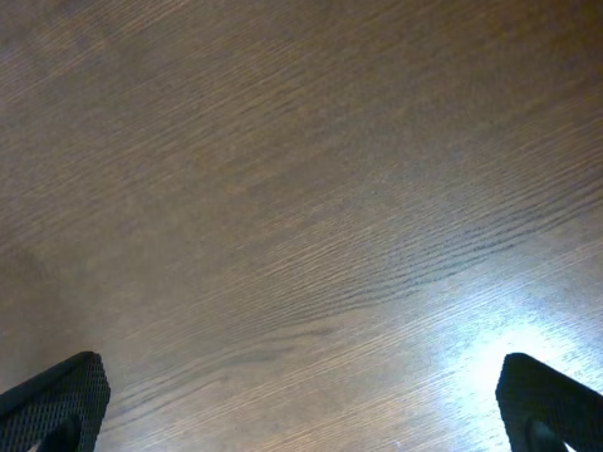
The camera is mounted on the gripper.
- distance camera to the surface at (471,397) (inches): 13.3
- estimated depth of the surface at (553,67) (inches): 11.9
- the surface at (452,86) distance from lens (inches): 12.1
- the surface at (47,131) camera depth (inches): 12.5
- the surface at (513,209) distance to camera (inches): 12.5
